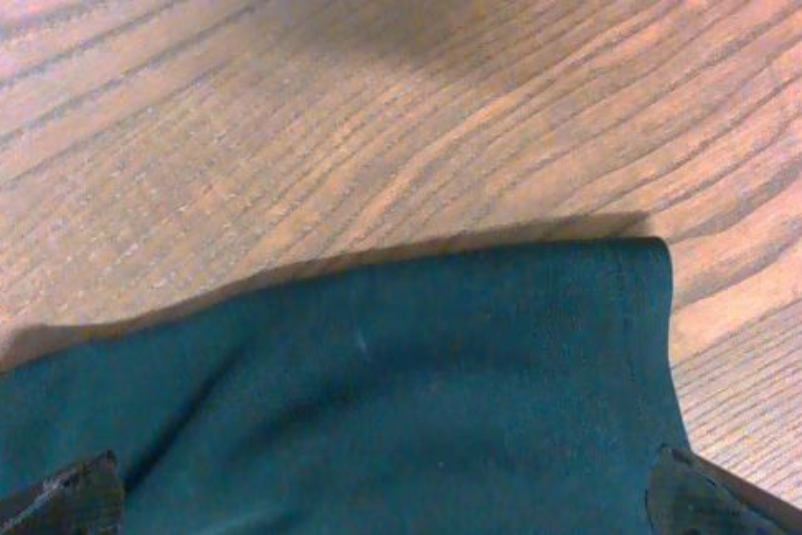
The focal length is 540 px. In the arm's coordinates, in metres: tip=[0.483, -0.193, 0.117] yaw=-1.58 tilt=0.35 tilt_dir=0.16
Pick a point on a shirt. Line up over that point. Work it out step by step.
Shirt: at (385, 380)
Where the gripper would land: (400, 354)
Offset right in the image ≈ -0.006 m
Offset up in the image ≈ -0.011 m
Image right, in the arm's axes = (cos(yaw), sin(yaw)) = (cos(-1.58), sin(-1.58)) = (-0.009, -1.000)
Image up, in the arm's axes = (-sin(yaw), cos(yaw)) = (1.000, -0.009)
Move = offset right * image right + offset up * image up = -0.006 * (-0.009, -1.000) + (-0.011) * (1.000, -0.009) = (-0.011, 0.006) m
Goal = tip + move = (0.483, -0.193) + (-0.011, 0.006) = (0.472, -0.187) m
Distance to move = sqrt((-0.011)^2 + 0.006^2) = 0.013 m
Lined up before the move (within 0.02 m)? 0.013 < 0.02, so yes
